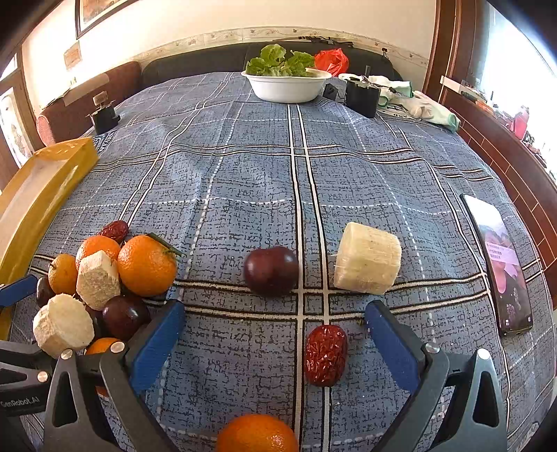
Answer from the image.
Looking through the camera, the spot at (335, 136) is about 22.3 centimeters away.
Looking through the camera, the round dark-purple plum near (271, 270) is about 10.5 centimeters away.
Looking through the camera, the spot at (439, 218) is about 14.7 centimeters away.
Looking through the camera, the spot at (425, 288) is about 11.3 centimeters away.
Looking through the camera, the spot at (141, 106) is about 35.8 centimeters away.
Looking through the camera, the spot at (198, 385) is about 8.6 centimeters away.
